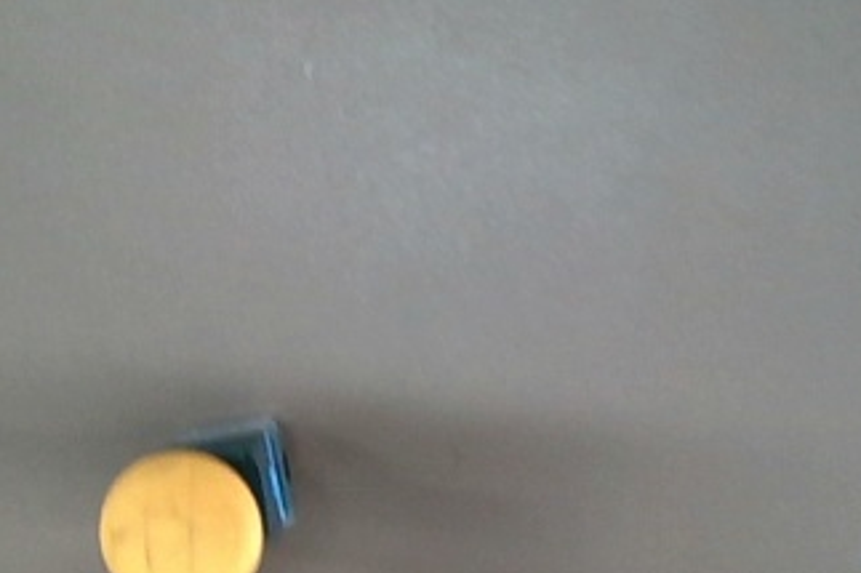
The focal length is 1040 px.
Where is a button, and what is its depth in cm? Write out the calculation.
Location: (185, 531)
Opposite edges: (99, 534), (265, 534)
Size in the image = 265 - 99 = 166 px
True size ~ 4.0 cm
Distance from the camera = focal length * true size / size in the image = 1040 * 4.0 / 166 = 25.1 cm
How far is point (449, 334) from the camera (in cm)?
31.7
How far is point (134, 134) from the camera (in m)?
0.315
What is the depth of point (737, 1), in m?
0.308
